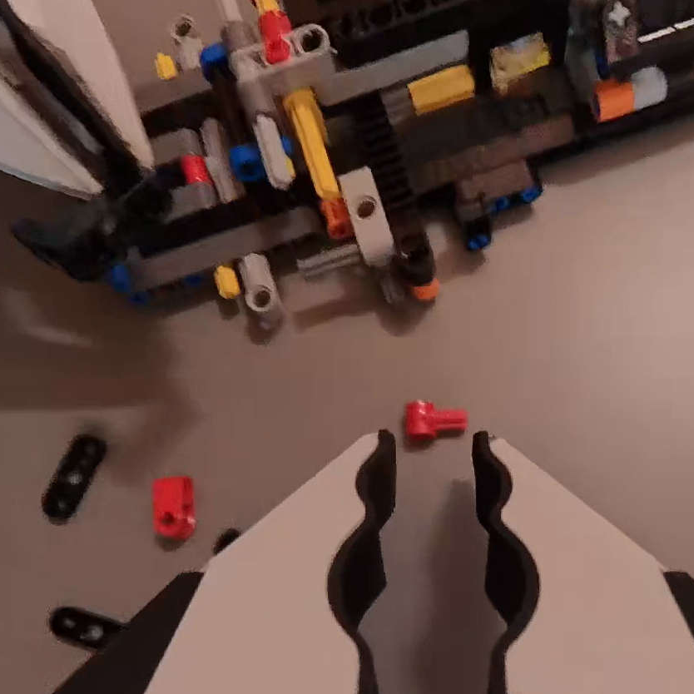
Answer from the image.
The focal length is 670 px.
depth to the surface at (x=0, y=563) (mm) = 183
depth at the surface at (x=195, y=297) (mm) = 198
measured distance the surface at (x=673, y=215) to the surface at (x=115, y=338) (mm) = 152
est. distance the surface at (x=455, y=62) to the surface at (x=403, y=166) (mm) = 32
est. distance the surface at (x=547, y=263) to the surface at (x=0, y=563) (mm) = 165
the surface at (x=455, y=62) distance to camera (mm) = 188
